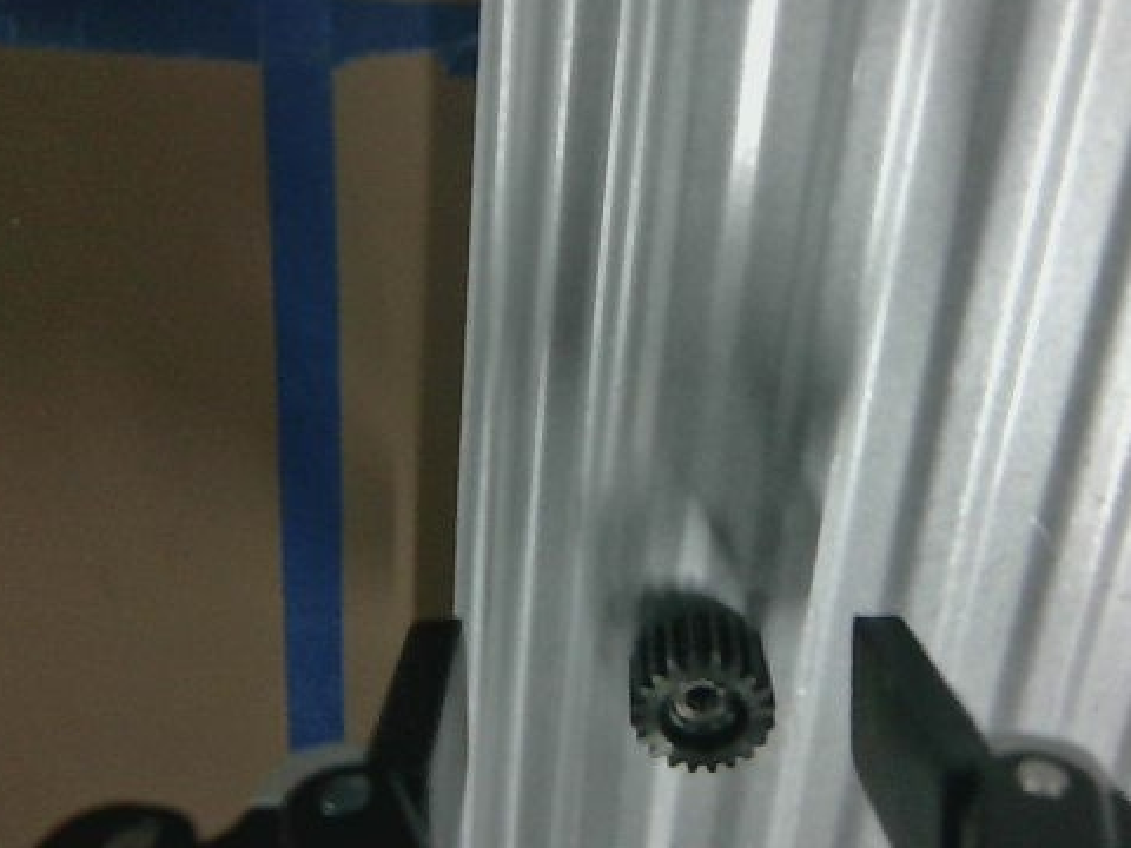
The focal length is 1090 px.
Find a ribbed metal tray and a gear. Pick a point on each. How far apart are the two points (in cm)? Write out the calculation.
Ribbed metal tray: at (896, 257), depth ≈ 14.8 cm
Gear: at (698, 672), depth ≈ 15.7 cm
Difference in the image plane ≈ 6.5 cm
Depth difference = 15.7 − 14.8 = 0.9 cm
Distance = √(difference in the image plane² + depth difference²) = √(6.5² + 0.9²) = 6.6 cm
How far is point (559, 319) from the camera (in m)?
0.155
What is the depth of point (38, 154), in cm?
15.6
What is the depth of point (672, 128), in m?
0.146
